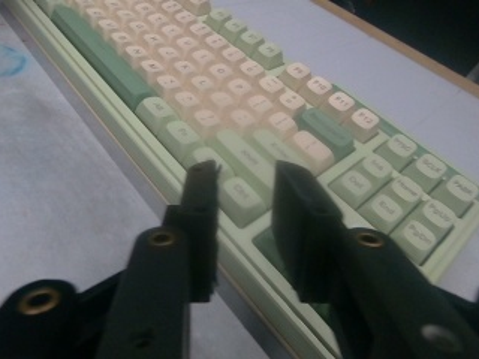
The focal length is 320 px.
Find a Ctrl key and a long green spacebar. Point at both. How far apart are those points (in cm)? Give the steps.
Ctrl key: at (243, 205), depth ≈ 14.8 cm
Long green spacebar: at (111, 65), depth ≈ 19.8 cm
Difference in the image plane ≈ 11.3 cm
Depth difference = 19.8 - 14.8 = 5.0 cm
Distance = √(difference in the image plane² + depth difference²) = √(11.3² + 5.0²) = 12.4 cm
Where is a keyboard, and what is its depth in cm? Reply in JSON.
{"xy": [195, 91], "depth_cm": 19.9}
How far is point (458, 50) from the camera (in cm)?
134.7
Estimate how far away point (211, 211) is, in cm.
8.0
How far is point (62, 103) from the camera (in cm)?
20.8
